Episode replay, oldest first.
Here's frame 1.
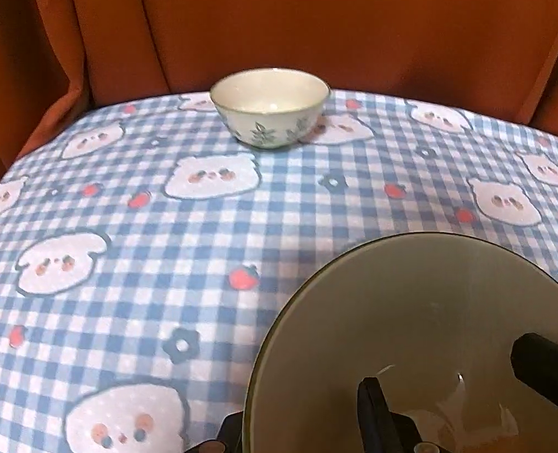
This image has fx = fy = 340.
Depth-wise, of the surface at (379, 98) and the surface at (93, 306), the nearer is the surface at (93, 306).
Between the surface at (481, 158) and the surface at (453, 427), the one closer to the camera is the surface at (453, 427).
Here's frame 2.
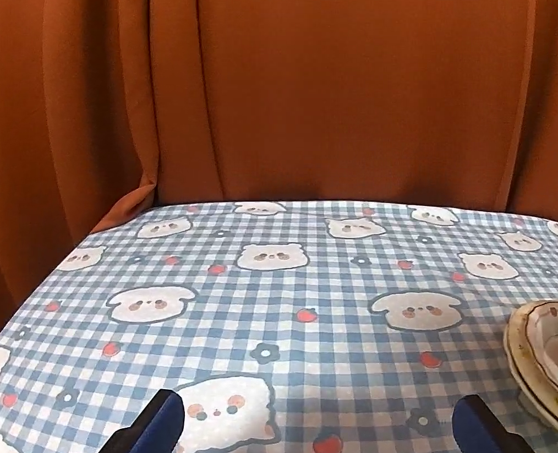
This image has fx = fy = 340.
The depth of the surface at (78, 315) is 350 mm.
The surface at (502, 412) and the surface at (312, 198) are 521 mm apart.
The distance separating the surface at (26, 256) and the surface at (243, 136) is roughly 557 mm.
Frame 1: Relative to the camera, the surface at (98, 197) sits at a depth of 345 mm.
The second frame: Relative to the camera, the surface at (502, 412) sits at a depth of 208 mm.
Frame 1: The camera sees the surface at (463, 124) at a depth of 459 mm.
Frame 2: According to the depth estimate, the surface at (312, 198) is 671 mm from the camera.
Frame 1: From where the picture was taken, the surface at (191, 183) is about 350 mm away.
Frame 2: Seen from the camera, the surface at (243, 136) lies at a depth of 618 mm.
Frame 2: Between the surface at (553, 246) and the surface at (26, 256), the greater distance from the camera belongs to the surface at (26, 256).
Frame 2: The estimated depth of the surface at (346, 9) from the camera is 503 mm.
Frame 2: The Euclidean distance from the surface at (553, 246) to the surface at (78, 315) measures 822 mm.
